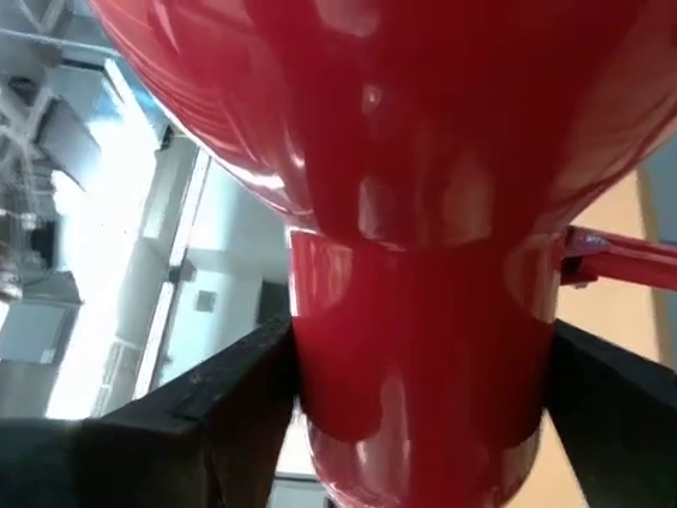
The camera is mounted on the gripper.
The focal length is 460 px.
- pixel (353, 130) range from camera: 58mm
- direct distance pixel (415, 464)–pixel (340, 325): 30mm
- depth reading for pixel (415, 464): 84mm
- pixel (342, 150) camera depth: 60mm
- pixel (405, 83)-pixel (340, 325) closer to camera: pixel (405, 83)
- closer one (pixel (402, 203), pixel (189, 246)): pixel (402, 203)
